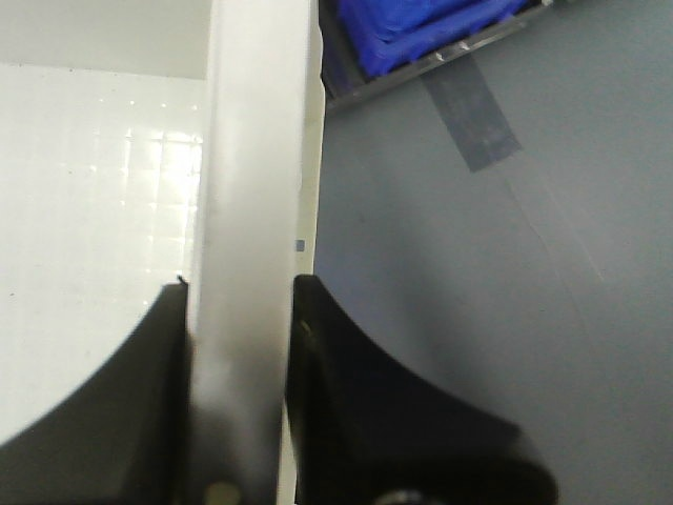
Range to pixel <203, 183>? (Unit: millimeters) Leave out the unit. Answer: 96
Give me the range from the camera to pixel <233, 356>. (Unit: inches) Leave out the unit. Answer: 3.7
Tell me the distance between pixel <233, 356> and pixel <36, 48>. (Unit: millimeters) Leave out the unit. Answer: 258
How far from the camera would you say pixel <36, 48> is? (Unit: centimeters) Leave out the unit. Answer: 27.6
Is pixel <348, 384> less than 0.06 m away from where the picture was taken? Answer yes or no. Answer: No.
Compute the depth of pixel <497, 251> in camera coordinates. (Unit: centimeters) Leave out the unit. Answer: 109.3
